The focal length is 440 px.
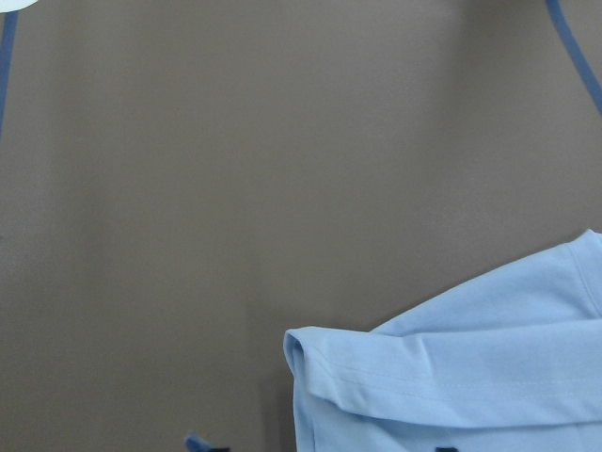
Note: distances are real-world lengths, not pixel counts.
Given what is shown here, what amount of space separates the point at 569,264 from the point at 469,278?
57mm

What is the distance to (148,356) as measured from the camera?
0.228 metres

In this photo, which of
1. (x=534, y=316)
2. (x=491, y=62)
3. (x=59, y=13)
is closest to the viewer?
(x=534, y=316)

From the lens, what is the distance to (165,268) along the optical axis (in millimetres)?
247

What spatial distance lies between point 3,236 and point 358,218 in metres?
0.209

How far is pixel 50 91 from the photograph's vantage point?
0.298 meters

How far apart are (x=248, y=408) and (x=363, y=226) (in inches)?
4.56

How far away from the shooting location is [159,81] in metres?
0.300

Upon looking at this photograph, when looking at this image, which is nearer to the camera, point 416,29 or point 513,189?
point 513,189

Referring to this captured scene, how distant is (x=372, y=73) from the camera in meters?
0.301

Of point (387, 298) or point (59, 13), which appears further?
point (59, 13)

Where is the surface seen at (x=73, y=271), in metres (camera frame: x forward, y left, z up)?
(0.247, 0.129, -0.024)

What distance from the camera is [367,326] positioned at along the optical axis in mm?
232

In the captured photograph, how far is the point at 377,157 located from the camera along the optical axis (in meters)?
0.274

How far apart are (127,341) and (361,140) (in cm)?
18.1

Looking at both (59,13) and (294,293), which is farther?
(59,13)

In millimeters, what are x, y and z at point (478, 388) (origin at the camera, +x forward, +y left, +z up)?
(217, -88, -79)

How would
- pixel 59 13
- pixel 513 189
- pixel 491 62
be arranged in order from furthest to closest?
pixel 59 13, pixel 491 62, pixel 513 189

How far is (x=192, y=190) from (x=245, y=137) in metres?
0.050

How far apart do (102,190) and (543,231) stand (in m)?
0.262

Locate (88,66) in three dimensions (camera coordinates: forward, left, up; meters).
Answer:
(0.306, 0.149, 0.114)

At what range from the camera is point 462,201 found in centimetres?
26.0

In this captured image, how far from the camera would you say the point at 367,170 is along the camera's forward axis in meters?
0.270
